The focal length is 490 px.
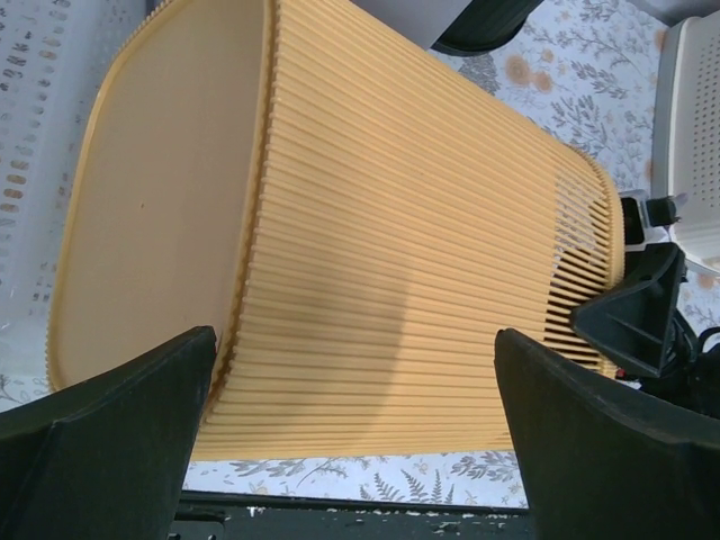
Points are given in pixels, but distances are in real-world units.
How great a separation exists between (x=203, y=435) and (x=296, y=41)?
131 millimetres

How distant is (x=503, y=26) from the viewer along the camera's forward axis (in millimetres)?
535

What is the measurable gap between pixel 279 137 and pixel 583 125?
0.598 meters

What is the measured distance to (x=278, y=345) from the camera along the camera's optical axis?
0.518 feet

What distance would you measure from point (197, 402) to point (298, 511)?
0.382m

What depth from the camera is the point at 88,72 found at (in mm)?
348

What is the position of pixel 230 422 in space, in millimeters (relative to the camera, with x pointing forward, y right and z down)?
(153, -41, 49)

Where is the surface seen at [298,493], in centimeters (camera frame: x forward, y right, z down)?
(46.3, -5.9, 21.6)

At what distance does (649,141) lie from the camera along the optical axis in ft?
2.247

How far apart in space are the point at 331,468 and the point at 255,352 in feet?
1.203

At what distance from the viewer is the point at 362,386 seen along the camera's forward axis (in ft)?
0.592

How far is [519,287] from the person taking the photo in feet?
0.825

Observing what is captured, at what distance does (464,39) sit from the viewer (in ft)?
1.776

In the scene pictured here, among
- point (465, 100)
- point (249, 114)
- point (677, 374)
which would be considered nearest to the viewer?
point (249, 114)

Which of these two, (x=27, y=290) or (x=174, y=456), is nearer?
(x=174, y=456)

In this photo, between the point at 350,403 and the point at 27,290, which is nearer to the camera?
the point at 350,403

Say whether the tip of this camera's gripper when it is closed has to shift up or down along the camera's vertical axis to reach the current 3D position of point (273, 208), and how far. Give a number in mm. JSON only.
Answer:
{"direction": "up", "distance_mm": 40}

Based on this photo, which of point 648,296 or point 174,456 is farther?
point 648,296

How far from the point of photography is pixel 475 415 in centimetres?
22.9

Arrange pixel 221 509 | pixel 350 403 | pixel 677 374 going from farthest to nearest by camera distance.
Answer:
1. pixel 221 509
2. pixel 677 374
3. pixel 350 403

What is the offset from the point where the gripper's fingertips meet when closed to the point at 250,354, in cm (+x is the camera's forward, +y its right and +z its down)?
(0.3, -3.4, 0.6)

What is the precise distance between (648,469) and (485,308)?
0.160 meters

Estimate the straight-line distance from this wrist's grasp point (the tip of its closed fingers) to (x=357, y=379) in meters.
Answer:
0.036

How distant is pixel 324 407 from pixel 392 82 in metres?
0.127

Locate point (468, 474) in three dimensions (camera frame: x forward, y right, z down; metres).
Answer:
(0.536, 0.122, 0.229)

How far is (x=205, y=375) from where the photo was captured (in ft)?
0.455

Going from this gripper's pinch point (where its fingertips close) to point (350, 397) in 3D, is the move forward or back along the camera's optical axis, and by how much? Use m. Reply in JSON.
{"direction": "forward", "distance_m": 0.029}
